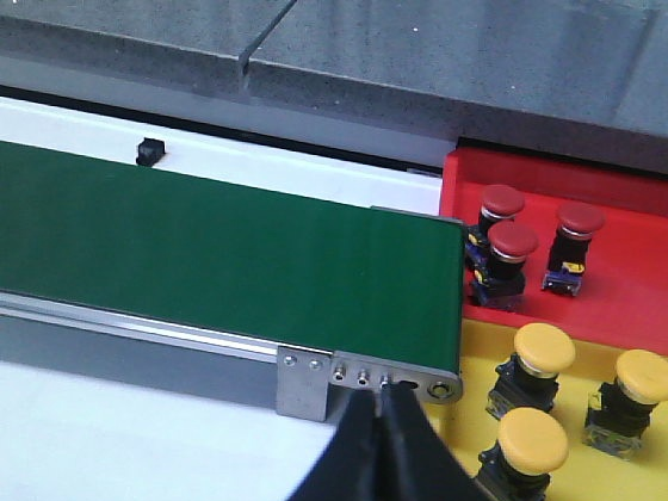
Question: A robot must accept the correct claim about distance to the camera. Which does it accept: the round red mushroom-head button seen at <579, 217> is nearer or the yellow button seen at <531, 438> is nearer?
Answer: the yellow button is nearer

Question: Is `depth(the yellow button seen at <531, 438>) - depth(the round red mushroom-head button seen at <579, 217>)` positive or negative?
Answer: negative

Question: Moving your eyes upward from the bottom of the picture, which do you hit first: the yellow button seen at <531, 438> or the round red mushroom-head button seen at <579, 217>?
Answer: the yellow button

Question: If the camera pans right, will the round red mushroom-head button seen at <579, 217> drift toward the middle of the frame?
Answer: yes

